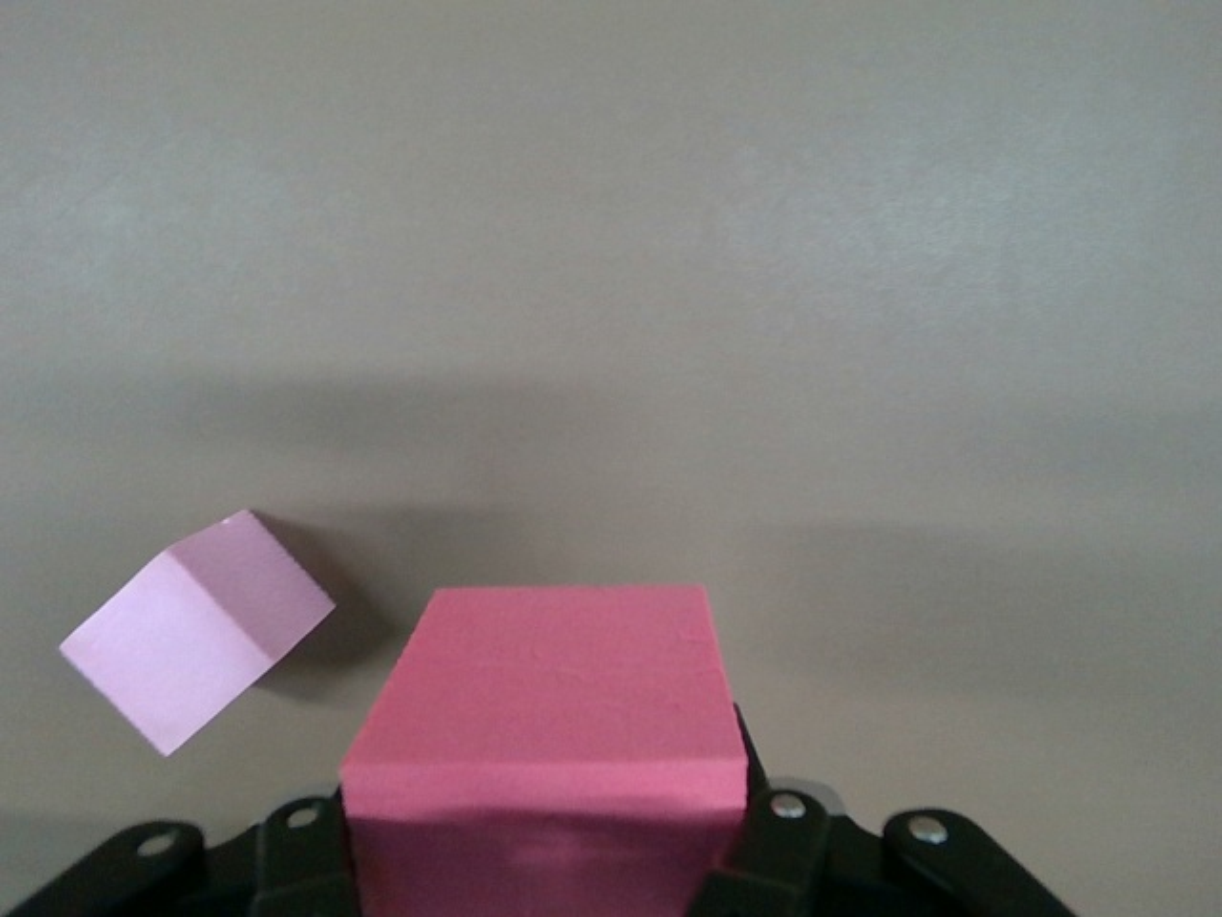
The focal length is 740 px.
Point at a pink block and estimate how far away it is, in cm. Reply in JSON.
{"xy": [545, 765], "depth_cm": 10.5}
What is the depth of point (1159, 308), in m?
0.295
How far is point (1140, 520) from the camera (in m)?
0.313
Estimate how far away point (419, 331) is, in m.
0.309
